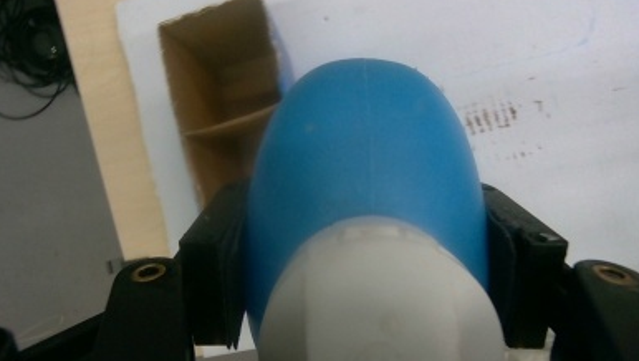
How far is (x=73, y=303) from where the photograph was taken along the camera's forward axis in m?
1.248

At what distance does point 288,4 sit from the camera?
0.462 m

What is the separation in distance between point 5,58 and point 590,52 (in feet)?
5.229

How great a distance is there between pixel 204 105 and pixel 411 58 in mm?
262

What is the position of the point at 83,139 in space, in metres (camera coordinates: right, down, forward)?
(-0.796, -0.137, 1.202)

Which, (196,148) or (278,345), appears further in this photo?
(196,148)

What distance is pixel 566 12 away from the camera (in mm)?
440

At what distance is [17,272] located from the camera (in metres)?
1.257

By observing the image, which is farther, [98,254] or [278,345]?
[98,254]

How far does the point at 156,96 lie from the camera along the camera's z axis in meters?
0.491

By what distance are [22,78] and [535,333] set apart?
1587 mm

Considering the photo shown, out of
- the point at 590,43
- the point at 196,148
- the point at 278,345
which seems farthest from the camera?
the point at 590,43

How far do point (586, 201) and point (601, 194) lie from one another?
0.065 ft

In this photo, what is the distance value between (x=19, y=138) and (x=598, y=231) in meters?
1.604

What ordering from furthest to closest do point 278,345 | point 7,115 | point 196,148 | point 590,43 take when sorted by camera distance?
point 7,115
point 590,43
point 196,148
point 278,345

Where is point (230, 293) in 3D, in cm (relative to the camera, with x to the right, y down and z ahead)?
(-1.9, 2.5, 7.8)

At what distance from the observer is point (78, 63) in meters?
0.509

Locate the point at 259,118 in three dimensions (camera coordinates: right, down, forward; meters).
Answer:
(-0.054, -0.056, 0.322)

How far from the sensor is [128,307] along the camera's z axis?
0.204 ft

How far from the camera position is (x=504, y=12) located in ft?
1.461

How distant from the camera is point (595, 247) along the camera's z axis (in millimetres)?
460

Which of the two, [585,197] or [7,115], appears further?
[7,115]

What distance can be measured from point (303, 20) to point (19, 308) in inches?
57.97
